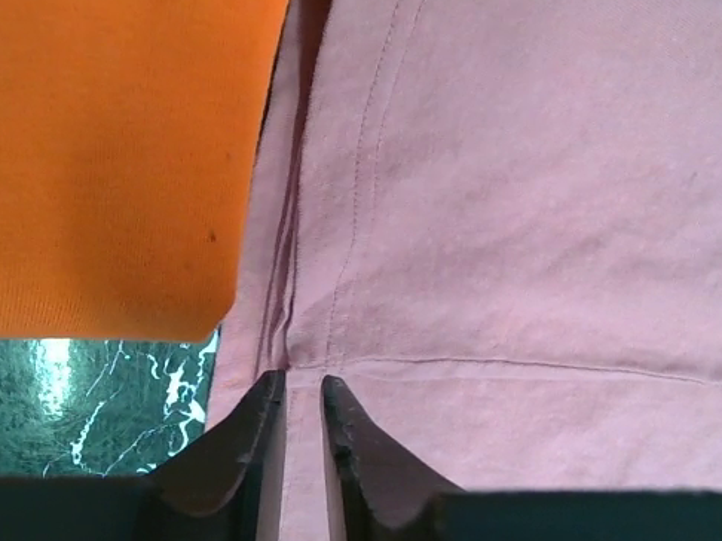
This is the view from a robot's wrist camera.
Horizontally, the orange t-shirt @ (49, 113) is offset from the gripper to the left.
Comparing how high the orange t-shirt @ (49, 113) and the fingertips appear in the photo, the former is higher.
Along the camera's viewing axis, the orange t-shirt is 8 centimetres out.
